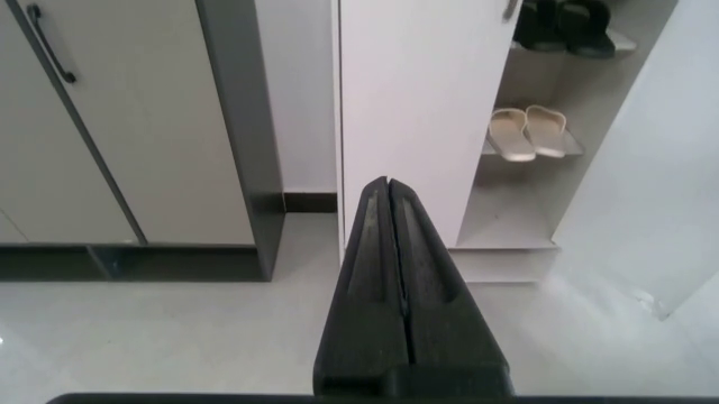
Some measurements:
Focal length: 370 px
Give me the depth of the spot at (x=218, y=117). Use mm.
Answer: I'd estimate 601 mm.
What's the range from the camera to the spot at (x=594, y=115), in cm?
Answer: 67.7 cm.
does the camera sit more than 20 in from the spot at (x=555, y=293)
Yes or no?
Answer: yes
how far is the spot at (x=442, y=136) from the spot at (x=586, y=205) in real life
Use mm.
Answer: ~342 mm
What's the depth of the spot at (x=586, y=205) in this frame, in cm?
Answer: Somewhere near 71.0 cm.
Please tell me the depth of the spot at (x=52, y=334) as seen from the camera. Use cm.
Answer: The camera is 78.6 cm from the spot at (x=52, y=334).
